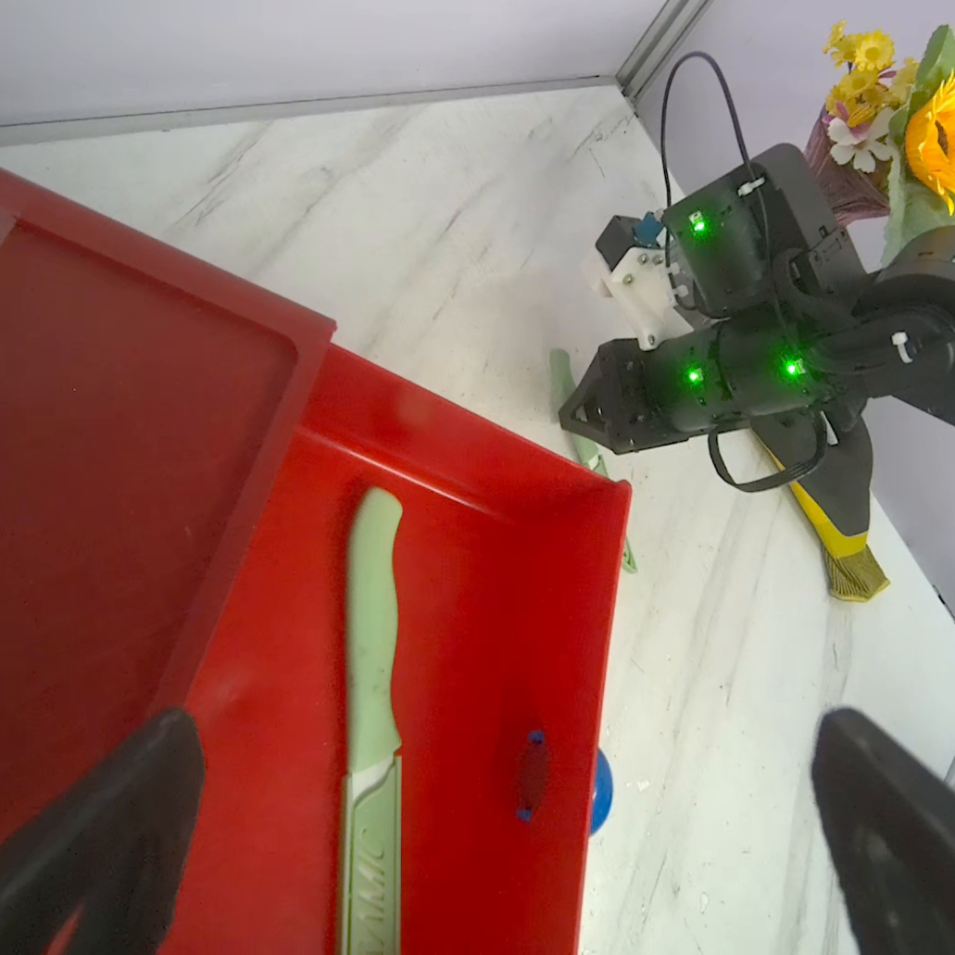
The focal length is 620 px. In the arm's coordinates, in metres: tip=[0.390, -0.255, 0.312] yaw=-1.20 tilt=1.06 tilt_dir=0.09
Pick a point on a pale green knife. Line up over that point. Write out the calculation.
Pale green knife: pixel (372, 605)
Going straight down, the gripper lands at: (323, 763)
Gap right in the image ≈ 0.007 m
Gap up in the image ≈ 0.046 m
Image right, in the arm's axes = (cos(yaw), sin(yaw)) = (cos(-1.20), sin(-1.20)) = (0.362, -0.932)
Image up, in the arm's axes = (-sin(yaw), cos(yaw)) = (0.932, 0.362)
Move = gap right × image right + gap up × image up = 0.007 × (0.362, -0.932) + 0.046 × (0.932, 0.362) = (0.045, 0.010) m
Target = tip + move = (0.390, -0.255) + (0.045, 0.010) = (0.435, -0.245) m
Length of the move = √(0.045² + 0.010²) = 0.046 m
Lined up before moving (within 0.02 m)? 0.046 ≥ 0.02, so no
